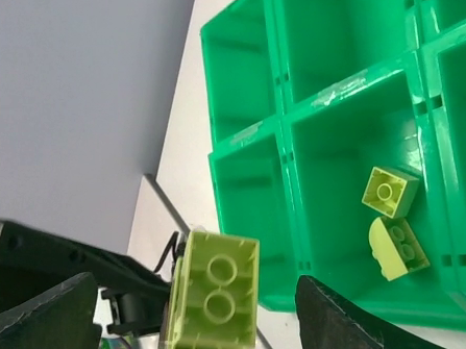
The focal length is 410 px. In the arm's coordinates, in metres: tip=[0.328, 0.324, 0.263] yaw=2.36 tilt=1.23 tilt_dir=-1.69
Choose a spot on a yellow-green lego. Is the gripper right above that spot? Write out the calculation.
Yellow-green lego: at (390, 193)
Going straight down, the gripper lands at: (448, 256)
Error right in the picture ≈ -0.080 m
Error up in the picture ≈ 0.041 m
Picture right, in the arm's axes = (cos(yaw), sin(yaw)) = (cos(2.36), sin(2.36)) = (-0.710, 0.704)
Picture up, in the arm's axes = (-sin(yaw), cos(yaw)) = (-0.704, -0.710)
Move = error right · picture right + error up · picture up = -0.080 · (-0.710, 0.704) + 0.041 · (-0.704, -0.710) = (0.028, -0.085) m
Goal = tip + move = (0.328, 0.324) + (0.028, -0.085) = (0.356, 0.239) m
Length of the move = √(0.028² + (-0.085)²) = 0.089 m
Lined up (within 0.02 m)? 0.089 ≥ 0.02, so no
